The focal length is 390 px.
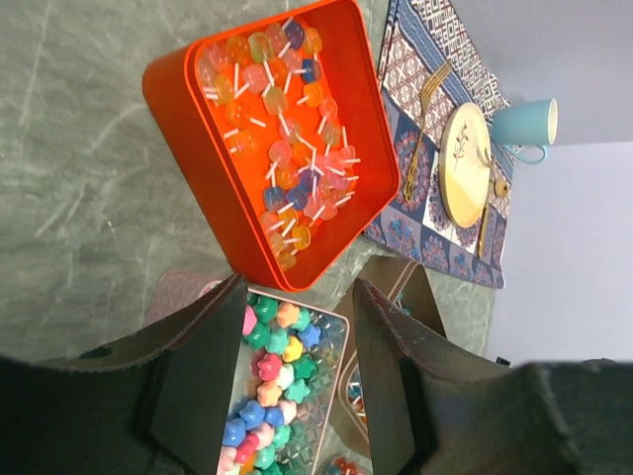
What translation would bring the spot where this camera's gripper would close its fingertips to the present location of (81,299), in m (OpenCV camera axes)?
(-0.136, 0.018, 0.083)

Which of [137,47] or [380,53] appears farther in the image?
[380,53]

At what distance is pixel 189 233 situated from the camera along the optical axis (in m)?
0.284

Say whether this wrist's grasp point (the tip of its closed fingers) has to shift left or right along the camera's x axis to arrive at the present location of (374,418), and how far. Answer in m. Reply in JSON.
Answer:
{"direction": "right", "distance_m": 0.021}

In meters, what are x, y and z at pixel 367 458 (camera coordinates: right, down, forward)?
(0.069, 0.288, 0.507)

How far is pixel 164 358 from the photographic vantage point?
0.072 meters

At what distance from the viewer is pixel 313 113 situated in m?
0.367

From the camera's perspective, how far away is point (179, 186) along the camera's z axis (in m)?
0.274

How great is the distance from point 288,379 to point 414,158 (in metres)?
0.337

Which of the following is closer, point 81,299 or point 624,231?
point 81,299

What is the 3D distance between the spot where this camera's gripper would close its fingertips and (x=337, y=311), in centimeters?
28.5

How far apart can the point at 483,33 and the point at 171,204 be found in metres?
0.636

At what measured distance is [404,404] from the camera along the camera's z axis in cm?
6.6

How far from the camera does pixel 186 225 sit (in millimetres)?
281

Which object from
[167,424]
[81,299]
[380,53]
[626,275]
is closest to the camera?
[167,424]

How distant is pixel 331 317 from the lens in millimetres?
372

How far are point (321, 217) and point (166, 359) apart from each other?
312 millimetres

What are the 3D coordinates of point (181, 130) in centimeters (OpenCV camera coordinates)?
(-8.4, -6.9, 24.4)

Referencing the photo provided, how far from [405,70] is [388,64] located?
0.154ft

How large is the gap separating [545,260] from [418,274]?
1.876ft

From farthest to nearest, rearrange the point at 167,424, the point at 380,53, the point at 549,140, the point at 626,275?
the point at 626,275 → the point at 549,140 → the point at 380,53 → the point at 167,424

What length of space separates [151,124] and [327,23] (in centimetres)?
18.3

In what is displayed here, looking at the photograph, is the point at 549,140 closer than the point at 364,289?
No

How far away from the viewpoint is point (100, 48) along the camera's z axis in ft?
0.748

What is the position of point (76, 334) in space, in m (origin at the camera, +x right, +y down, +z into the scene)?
(-0.144, 0.058, 0.232)

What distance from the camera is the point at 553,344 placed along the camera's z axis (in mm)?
830

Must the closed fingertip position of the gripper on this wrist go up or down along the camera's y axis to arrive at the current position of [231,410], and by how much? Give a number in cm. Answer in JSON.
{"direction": "down", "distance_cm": 12.5}
